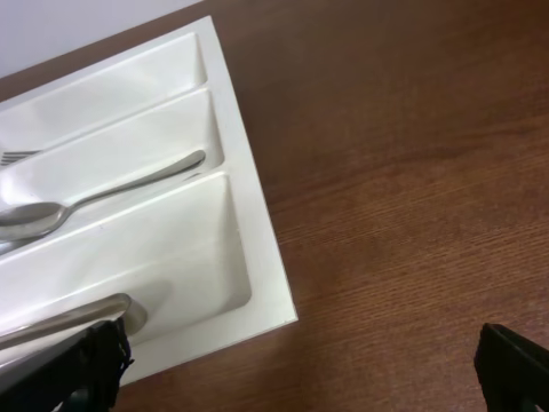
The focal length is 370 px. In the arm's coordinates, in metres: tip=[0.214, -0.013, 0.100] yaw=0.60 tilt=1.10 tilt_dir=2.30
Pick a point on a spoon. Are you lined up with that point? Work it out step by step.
Spoon: at (29, 221)
Spot straight below the gripper: (353, 411)
Offset right in the picture ≈ -0.255 m
Offset up in the picture ≈ 0.144 m
Picture right, in the arm's axes = (cos(yaw), sin(yaw)) = (cos(0.60), sin(0.60)) = (0.825, 0.565)
Picture up, in the arm's axes = (-sin(yaw), cos(yaw)) = (-0.565, 0.825)
Move = offset right * picture right + offset up * picture up = -0.255 * (0.825, 0.565) + 0.144 * (-0.565, 0.825) = (-0.292, -0.025) m
Target = tip + move = (0.214, -0.013) + (-0.292, -0.025) = (-0.078, -0.038) m
Distance to move = sqrt((-0.292)^2 + (-0.025)^2) = 0.293 m
Lined up (within 0.02 m)? 0.293 >= 0.02, so no
